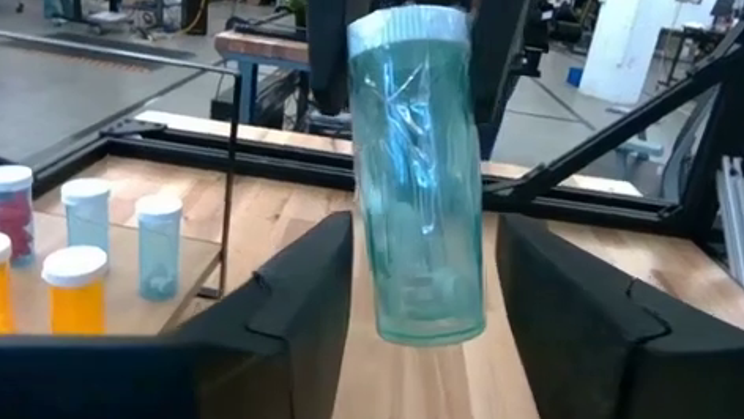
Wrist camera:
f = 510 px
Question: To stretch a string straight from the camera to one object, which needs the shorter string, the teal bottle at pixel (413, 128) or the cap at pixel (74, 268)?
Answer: the teal bottle

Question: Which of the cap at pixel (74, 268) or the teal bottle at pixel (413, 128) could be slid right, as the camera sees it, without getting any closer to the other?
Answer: the teal bottle

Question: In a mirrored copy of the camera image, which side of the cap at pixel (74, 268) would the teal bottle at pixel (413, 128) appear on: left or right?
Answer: left

